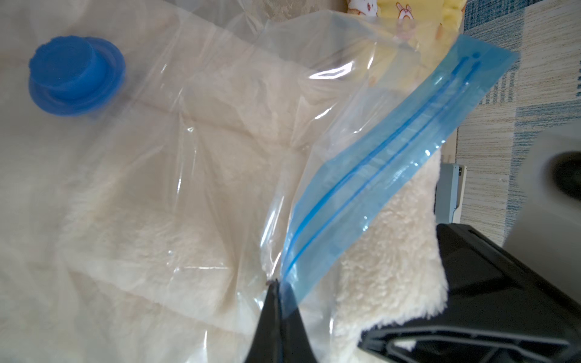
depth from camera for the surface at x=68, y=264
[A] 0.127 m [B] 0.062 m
[A]
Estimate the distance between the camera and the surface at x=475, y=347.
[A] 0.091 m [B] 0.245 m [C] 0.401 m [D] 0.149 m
[A]
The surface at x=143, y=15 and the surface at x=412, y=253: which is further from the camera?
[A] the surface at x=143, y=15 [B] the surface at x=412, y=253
[A]
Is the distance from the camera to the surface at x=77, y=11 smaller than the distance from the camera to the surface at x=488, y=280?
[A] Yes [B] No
[B]
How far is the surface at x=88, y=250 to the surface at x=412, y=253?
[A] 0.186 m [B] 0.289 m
[A]
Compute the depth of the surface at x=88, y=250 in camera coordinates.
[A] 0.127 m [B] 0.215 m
[A]
